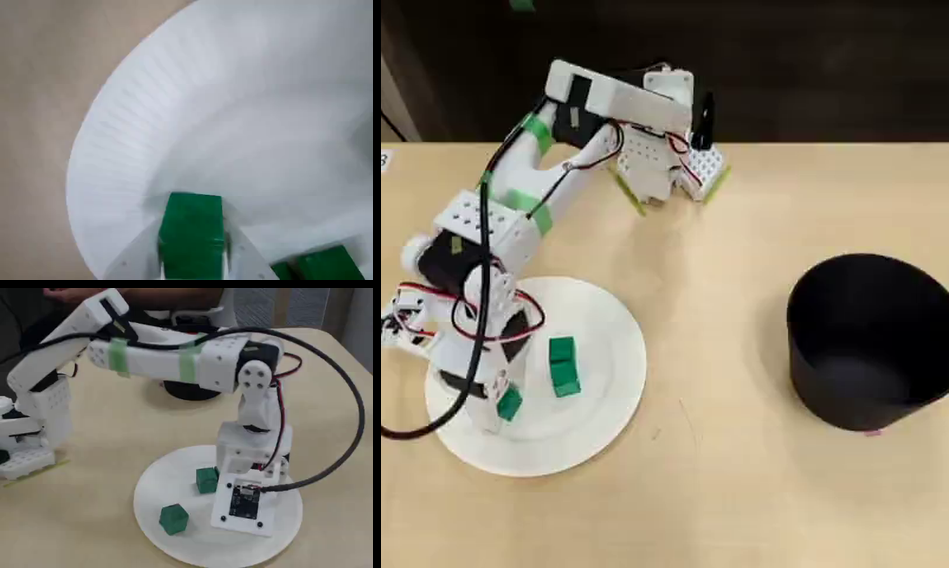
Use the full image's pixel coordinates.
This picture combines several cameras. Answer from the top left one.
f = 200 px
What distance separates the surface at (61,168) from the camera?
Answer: I'd say 12.3 centimetres.
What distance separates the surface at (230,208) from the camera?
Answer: I'd say 11.6 centimetres.
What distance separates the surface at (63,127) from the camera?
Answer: I'd say 11.2 centimetres.
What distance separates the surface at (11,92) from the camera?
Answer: I'd say 10.6 centimetres.
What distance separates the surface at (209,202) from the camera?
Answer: I'd say 10.8 centimetres.
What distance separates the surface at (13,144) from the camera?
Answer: I'd say 11.9 centimetres.
